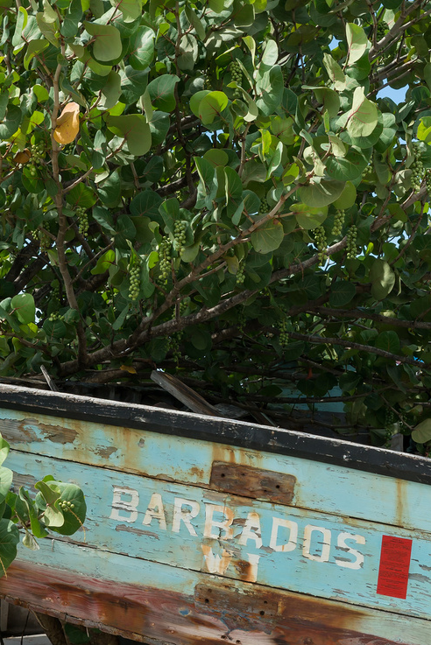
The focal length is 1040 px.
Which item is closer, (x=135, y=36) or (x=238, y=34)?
(x=135, y=36)

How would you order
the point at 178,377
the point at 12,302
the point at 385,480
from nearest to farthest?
the point at 385,480 < the point at 12,302 < the point at 178,377

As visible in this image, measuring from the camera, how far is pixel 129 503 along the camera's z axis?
12.1ft

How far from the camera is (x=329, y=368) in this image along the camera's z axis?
5410mm

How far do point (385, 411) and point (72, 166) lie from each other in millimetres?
2450

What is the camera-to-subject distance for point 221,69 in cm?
474

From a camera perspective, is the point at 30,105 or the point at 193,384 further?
the point at 193,384

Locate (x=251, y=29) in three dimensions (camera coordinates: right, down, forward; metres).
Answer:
(0.15, -1.18, 4.21)

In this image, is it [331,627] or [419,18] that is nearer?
[331,627]

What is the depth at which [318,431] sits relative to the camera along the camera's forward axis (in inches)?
226

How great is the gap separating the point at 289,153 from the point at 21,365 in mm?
1581

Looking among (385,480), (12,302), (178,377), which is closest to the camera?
(385,480)

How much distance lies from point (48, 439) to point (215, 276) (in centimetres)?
91

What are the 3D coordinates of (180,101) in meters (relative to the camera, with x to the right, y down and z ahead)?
(-0.16, -0.98, 4.68)

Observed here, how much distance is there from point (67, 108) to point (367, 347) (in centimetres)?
208

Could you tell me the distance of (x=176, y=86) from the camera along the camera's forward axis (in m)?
4.57

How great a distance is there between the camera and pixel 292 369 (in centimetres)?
570

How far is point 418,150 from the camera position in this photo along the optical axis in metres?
3.81

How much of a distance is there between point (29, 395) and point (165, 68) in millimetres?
1472

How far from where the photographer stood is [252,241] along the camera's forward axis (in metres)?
3.56

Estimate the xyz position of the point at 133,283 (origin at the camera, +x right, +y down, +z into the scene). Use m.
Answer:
(-0.31, -0.15, 4.02)

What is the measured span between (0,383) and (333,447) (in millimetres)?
1406

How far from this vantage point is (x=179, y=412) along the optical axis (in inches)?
142
